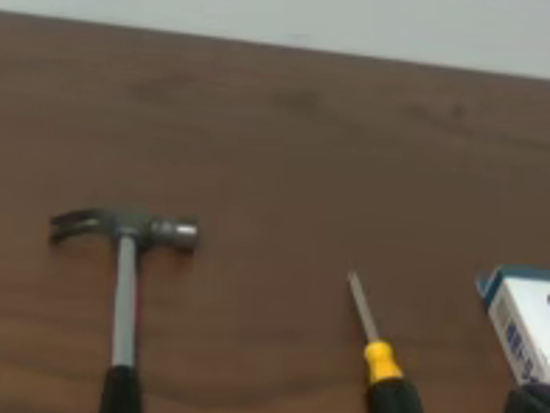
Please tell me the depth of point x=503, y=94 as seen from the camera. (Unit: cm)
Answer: 62.8
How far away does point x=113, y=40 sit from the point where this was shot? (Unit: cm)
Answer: 58.5
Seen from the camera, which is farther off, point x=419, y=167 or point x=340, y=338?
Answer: point x=419, y=167
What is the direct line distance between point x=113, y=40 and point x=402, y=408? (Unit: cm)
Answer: 33.1
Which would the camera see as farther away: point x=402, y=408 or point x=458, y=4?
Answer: point x=458, y=4
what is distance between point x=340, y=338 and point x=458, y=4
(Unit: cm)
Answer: 30.2
